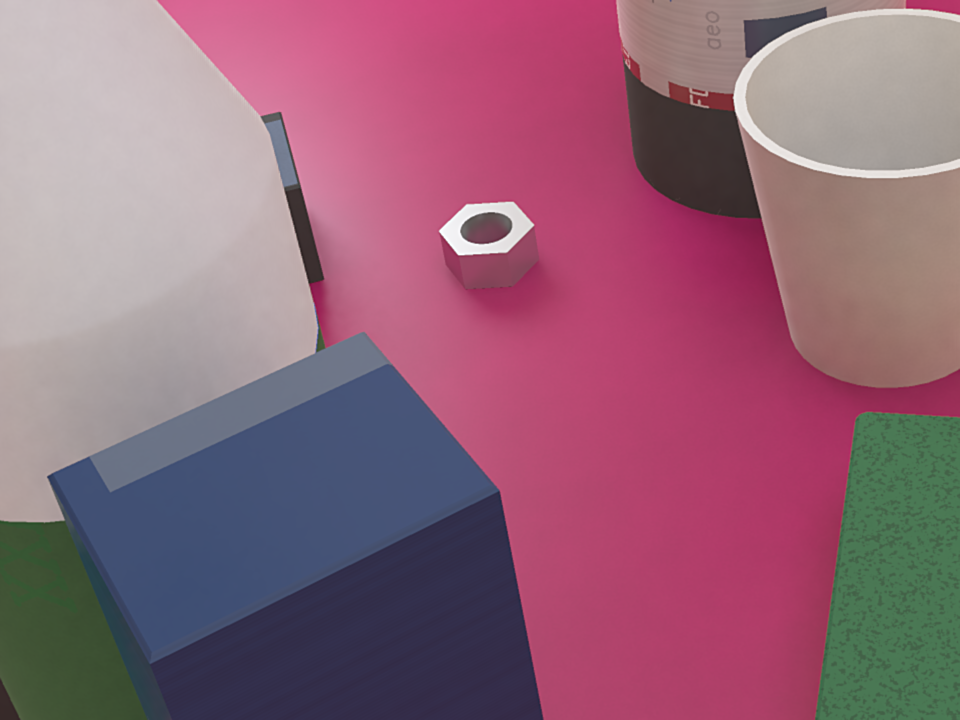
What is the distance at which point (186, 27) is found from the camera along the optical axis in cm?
71.3

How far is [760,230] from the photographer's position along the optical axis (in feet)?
1.852

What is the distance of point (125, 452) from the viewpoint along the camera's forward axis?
0.798 ft

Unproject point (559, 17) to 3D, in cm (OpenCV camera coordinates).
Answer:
(2.9, -12.7, 67.9)

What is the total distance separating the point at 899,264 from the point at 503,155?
0.605ft

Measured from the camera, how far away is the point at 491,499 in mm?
229

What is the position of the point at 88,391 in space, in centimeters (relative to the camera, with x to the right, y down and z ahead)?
(-5.8, 0.5, 27.3)

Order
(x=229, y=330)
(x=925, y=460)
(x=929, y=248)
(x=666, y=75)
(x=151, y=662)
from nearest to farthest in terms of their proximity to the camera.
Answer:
(x=151, y=662), (x=229, y=330), (x=925, y=460), (x=929, y=248), (x=666, y=75)

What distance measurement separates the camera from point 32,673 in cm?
32.1

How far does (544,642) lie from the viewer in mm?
452

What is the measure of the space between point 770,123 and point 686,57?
1.99 inches

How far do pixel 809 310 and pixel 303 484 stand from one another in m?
0.286

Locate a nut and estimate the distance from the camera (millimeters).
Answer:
[489,245], 556 millimeters

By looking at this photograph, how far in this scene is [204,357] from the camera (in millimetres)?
281

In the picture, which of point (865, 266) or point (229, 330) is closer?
point (229, 330)

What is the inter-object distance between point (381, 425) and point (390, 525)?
0.019m

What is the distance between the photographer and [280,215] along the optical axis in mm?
294

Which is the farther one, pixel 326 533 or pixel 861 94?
pixel 861 94
